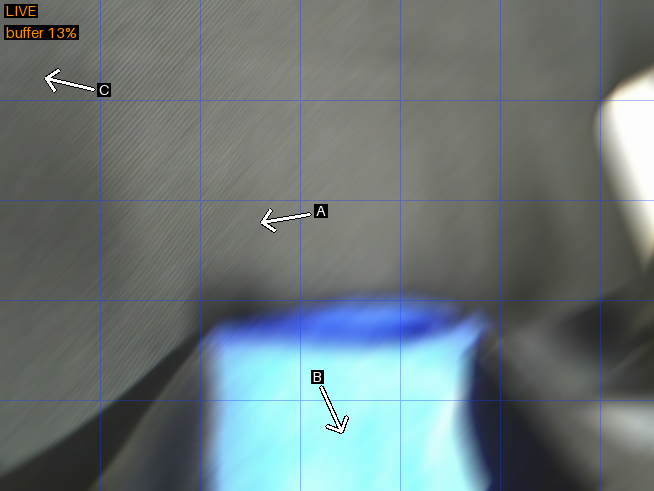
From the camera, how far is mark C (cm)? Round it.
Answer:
25 cm
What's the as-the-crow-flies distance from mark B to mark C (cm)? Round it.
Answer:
21 cm
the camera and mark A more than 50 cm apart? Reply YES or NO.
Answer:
NO
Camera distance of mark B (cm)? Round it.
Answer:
29 cm
